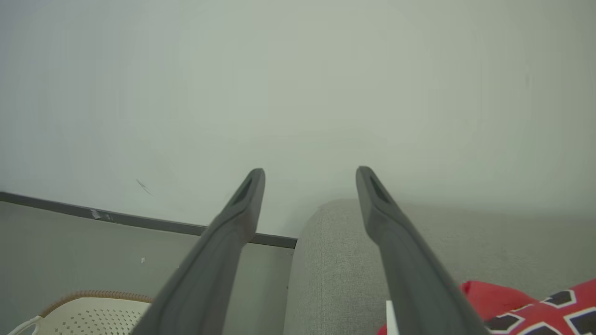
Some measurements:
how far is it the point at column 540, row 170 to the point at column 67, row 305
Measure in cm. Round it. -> 96
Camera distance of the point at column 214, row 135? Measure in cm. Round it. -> 51
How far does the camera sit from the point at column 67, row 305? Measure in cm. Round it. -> 39
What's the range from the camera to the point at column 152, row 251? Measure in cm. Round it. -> 64
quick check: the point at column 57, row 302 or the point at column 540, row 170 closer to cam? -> point at column 57, row 302
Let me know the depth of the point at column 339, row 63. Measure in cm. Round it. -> 40
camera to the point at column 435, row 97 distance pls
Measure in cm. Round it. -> 42
